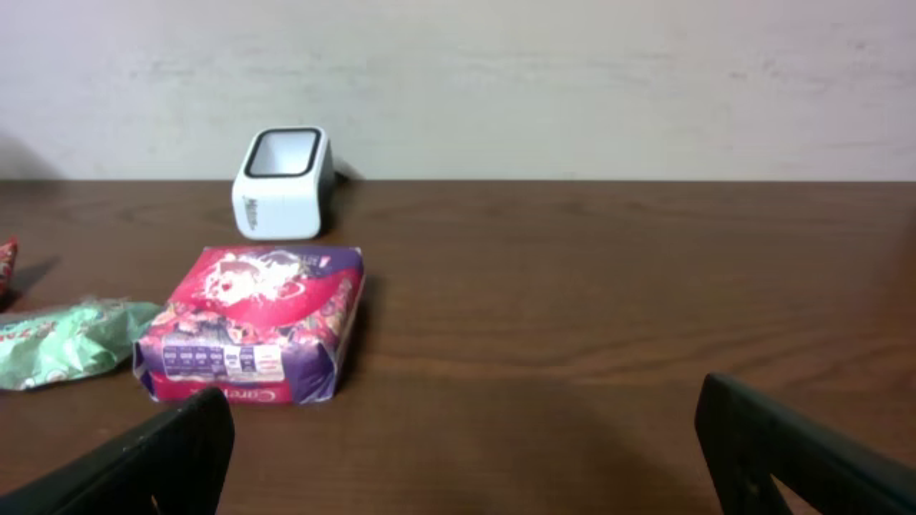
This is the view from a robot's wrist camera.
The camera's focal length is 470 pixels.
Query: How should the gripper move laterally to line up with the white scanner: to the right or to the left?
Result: Left.
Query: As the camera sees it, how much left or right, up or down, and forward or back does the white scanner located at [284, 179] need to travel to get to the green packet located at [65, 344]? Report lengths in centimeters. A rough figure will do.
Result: 9 cm to the left, 13 cm down and 15 cm back.
